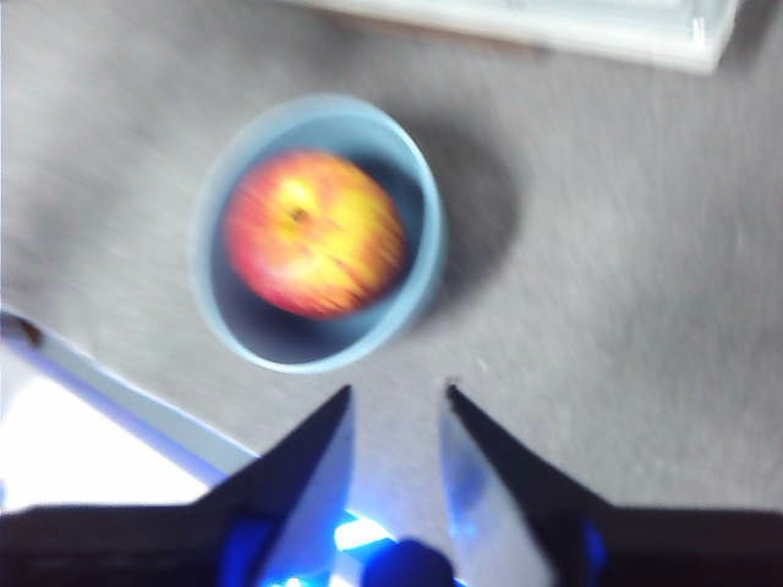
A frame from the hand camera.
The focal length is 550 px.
Question: What three-part shift, in the hand's frame, reaches the apple at (313,232)? Give it in meters.
Answer: 0.036 to the left, then 0.013 up, then 0.107 forward

Question: I need to center on the blue bowl at (282,341). Shift left or right?
Answer: left

Question: How far forward of the tool tip is the blue bowl at (282,341), along the tool axis? Give it in meters. Just the number.
Answer: 0.116

